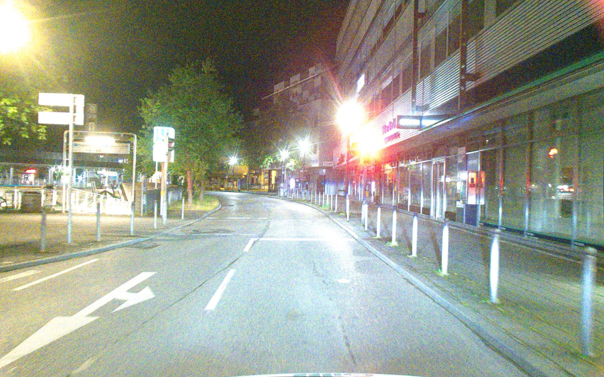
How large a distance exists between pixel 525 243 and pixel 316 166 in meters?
48.4

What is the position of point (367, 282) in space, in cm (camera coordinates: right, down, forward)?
(95, 147, 800)

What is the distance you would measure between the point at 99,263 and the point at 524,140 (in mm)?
10790

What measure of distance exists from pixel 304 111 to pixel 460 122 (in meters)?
50.6

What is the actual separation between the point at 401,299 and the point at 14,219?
57.4 ft

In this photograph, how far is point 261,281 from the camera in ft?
26.5

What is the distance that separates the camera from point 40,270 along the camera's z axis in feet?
29.2

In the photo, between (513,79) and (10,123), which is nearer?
(513,79)

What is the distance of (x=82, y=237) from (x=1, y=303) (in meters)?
6.79

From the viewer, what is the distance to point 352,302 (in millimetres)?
6711

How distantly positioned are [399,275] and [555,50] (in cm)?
480

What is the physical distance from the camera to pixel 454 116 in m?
14.8

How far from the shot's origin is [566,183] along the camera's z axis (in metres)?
12.6

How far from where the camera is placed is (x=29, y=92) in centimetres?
1435

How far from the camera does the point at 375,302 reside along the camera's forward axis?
6.68 metres

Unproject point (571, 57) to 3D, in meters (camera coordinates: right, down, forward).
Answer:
(4.50, -2.07, 8.63)

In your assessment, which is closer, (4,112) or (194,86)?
(4,112)

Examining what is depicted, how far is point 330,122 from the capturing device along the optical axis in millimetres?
61095

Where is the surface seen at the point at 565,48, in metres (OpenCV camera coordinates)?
(4.50, -2.27, 8.84)

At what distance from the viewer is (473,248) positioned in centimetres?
1190

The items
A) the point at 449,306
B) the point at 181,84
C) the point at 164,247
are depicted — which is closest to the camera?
the point at 449,306

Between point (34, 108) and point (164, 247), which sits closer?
point (164, 247)

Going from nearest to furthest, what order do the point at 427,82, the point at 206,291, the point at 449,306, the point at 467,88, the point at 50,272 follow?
the point at 449,306
the point at 206,291
the point at 50,272
the point at 467,88
the point at 427,82
